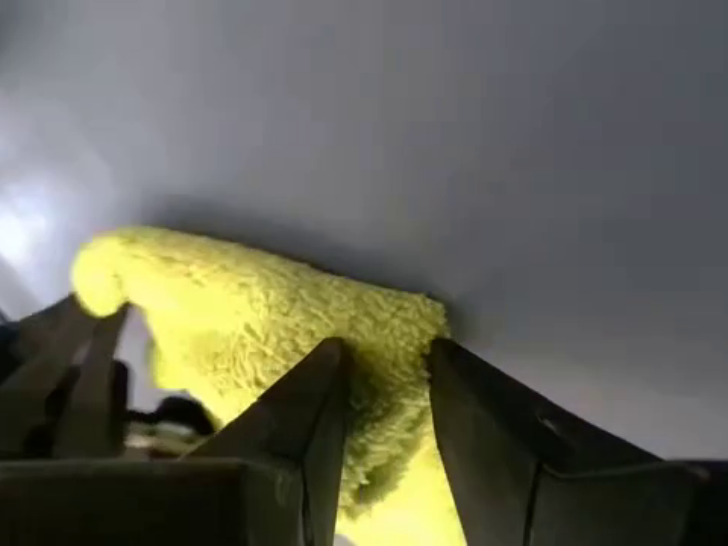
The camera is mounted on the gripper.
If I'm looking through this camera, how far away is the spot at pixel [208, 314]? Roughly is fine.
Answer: approximately 13 centimeters
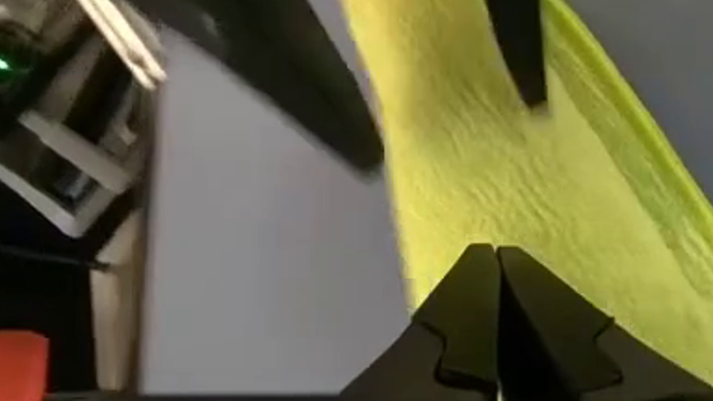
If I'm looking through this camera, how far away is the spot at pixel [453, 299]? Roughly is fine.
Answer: approximately 8 centimeters
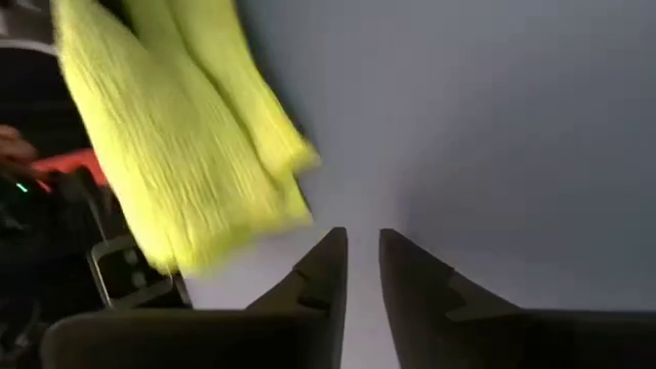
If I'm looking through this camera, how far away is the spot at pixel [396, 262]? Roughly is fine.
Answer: approximately 8 centimeters
